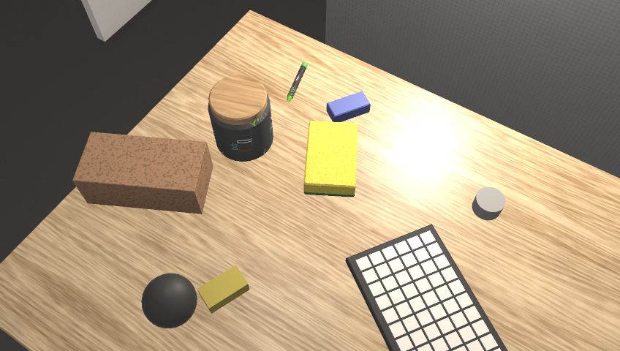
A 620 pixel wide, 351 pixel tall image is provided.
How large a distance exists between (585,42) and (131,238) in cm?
85.0

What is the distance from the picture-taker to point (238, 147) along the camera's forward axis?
81.8 centimetres

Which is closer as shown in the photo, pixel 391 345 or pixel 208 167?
pixel 391 345

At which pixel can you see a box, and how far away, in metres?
(145, 172), 0.771 metres

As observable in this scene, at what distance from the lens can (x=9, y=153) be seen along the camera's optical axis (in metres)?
1.95

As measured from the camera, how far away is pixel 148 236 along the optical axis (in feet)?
2.60

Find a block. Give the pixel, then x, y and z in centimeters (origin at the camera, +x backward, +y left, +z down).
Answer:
[223,289], at (-72.9, 11.0, 14.4)

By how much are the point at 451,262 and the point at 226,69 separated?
0.48m

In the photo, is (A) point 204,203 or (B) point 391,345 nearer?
(B) point 391,345

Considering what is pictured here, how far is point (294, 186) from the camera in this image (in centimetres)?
83.3

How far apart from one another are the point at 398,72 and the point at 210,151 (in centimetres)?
65.8

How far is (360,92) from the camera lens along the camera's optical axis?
0.90 m

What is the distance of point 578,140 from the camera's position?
122.1cm

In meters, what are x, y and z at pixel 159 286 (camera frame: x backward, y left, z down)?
(-0.684, 0.180, 0.132)

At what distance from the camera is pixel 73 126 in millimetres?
2003

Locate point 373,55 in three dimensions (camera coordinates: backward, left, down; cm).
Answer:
(-137.8, -15.3, -28.9)

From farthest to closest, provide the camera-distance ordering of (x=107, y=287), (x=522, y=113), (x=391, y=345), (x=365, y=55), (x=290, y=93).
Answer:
(x=365, y=55), (x=522, y=113), (x=290, y=93), (x=107, y=287), (x=391, y=345)

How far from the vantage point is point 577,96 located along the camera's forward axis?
1137mm

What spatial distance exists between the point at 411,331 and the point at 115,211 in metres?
0.44
